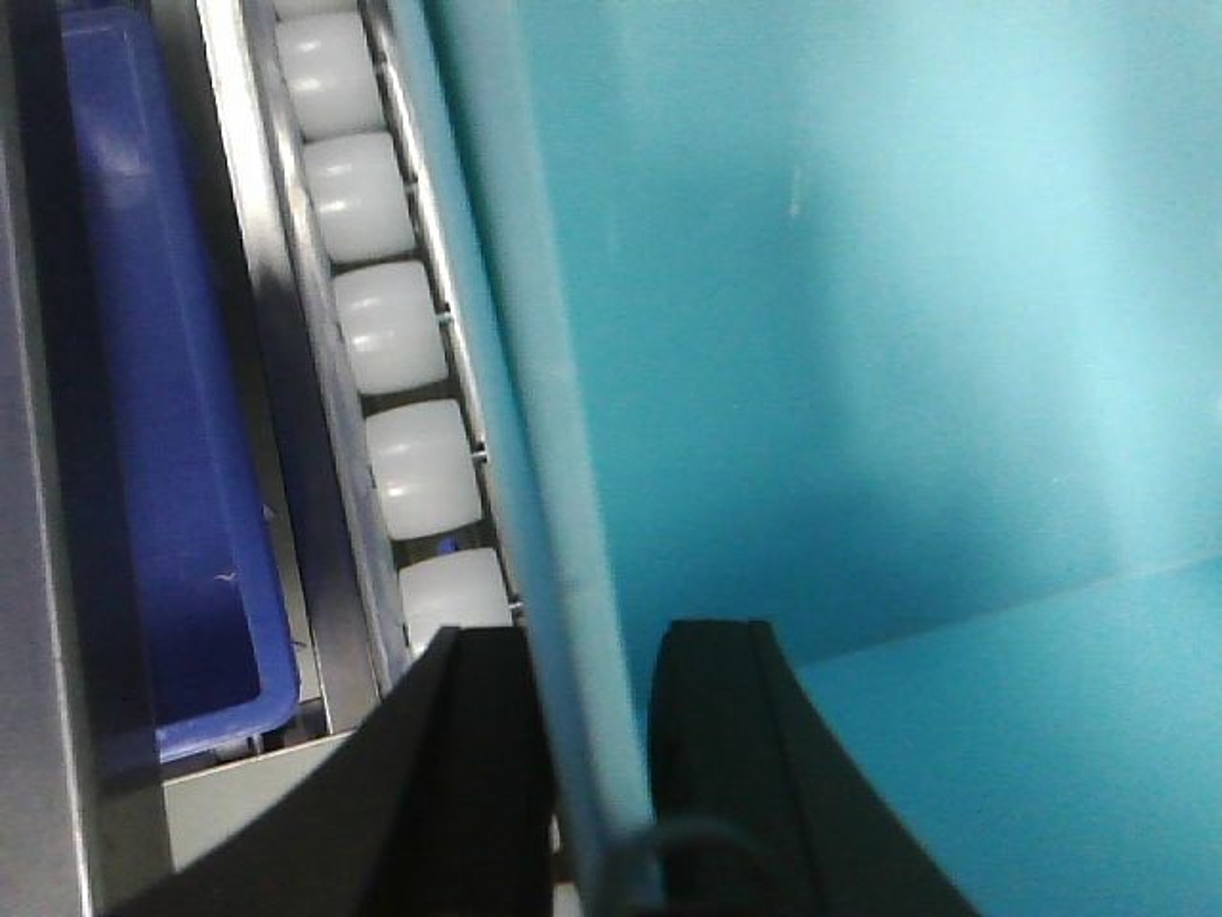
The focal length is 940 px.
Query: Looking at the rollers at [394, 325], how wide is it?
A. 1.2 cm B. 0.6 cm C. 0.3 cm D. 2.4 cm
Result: D
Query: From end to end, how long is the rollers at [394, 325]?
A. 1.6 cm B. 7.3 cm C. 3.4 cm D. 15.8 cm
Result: C
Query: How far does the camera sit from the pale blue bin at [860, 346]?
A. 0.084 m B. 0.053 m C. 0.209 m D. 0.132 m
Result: C
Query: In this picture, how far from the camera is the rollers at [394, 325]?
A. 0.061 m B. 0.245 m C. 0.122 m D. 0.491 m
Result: B
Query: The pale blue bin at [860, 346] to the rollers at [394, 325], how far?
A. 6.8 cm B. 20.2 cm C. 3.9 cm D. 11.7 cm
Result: D
